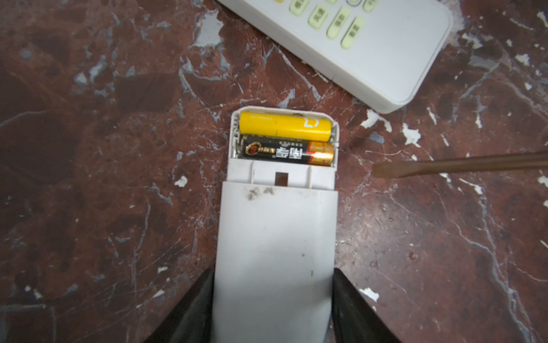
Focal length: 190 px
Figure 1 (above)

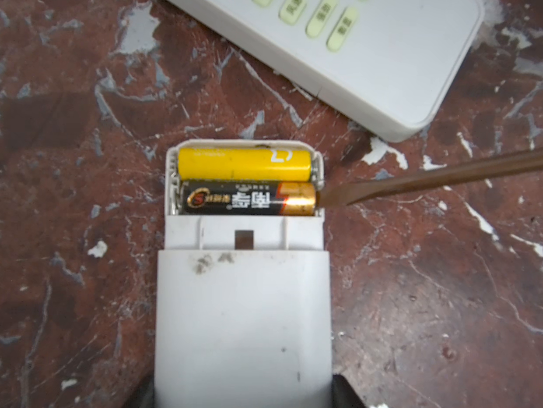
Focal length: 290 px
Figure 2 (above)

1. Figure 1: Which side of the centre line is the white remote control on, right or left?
right
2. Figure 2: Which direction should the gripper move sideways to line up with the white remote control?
right
